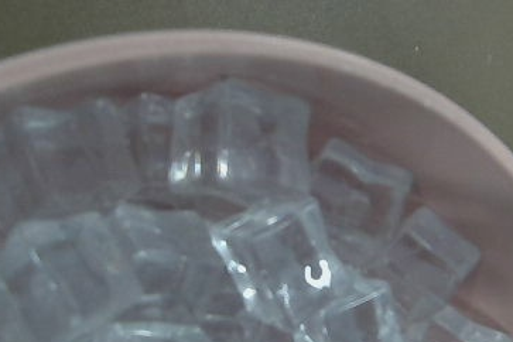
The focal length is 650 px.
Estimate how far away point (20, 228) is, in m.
0.136
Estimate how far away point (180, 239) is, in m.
0.149
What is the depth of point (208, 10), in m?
0.206
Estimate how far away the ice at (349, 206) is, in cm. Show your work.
Physical size ~ 2.4 cm
Opposite edges: (332, 243), (371, 160)
Size in the image = sqrt((371 - 332)**2 + (243 - 160)**2) = 92 px
Distance = focal length * physical size / size in the image = 650 * 2.4 / 92 = 17.0 cm
